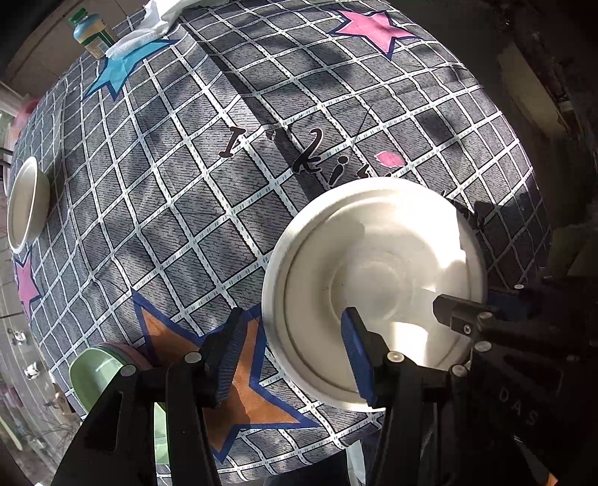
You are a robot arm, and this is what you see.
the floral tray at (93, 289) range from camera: No floral tray in view
tablecloth in view: Yes
